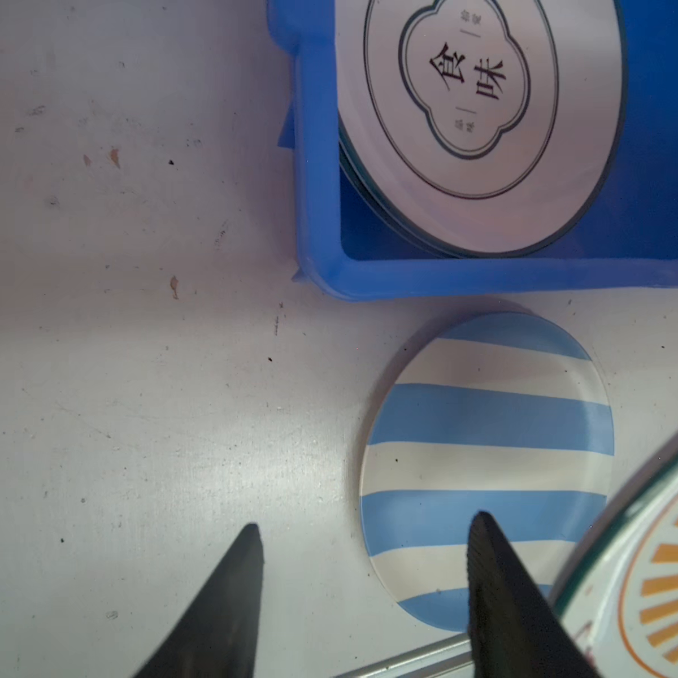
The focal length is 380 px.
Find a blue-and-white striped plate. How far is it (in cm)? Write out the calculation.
Pixel: (492, 425)
Opposite edges: (396, 600), (571, 336)
Apparent size = √((571 - 396)² + (600 - 336)²) = 317 px
Real size ≈ 20.2 cm
Distance from the camera = focal length × real size / apparent size = 380 × 20.2 / 317 = 24.2 cm
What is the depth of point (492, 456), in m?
0.259
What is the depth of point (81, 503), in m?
0.192
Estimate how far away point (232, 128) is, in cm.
20.0
